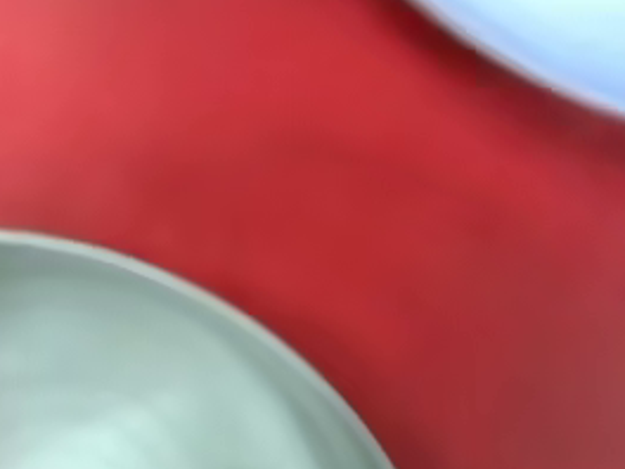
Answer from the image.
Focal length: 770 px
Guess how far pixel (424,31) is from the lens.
I'd estimate 13.7 cm.
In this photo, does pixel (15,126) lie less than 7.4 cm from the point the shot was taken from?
No.
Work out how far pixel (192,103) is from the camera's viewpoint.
13.4 cm or so.
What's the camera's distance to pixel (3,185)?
13.2 cm.
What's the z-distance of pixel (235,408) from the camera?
About 13.1 cm from the camera.
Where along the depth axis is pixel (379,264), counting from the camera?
Roughly 14.1 cm.
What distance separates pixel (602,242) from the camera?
The camera is 14.5 cm from pixel (602,242).
